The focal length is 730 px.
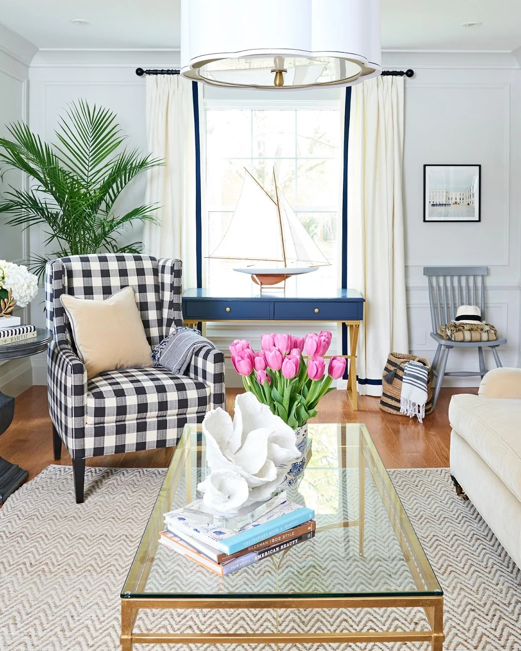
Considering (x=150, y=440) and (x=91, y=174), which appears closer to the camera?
(x=150, y=440)

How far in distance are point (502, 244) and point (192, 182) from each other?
2.32 m

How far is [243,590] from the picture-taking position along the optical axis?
5.04ft

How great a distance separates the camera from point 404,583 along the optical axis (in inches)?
61.2

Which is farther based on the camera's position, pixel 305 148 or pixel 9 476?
pixel 305 148

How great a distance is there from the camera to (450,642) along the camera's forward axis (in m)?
2.06

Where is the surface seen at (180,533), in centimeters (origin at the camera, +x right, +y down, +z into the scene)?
(-19, 49, 173)

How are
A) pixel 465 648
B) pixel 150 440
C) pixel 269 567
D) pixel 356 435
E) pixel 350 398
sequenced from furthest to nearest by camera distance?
1. pixel 350 398
2. pixel 150 440
3. pixel 356 435
4. pixel 465 648
5. pixel 269 567

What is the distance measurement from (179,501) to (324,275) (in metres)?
3.71

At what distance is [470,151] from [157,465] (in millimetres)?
3300

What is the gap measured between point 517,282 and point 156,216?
270 cm

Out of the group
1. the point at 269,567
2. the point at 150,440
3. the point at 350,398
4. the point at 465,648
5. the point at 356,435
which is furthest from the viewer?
the point at 350,398

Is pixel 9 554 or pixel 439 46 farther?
pixel 439 46

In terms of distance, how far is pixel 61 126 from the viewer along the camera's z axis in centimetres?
531

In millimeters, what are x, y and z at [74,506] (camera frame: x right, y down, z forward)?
(-789, 768, 3121)

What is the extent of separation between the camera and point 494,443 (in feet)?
8.34

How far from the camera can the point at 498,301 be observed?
5.42m

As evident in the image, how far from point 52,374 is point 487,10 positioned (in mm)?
3140

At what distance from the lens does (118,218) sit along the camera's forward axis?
5436mm

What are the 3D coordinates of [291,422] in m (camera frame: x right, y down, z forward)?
(0.09, 0.29, 2.20)

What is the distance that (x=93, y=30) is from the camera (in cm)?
471

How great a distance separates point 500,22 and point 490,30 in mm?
186

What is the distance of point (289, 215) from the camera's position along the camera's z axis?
16.1 feet
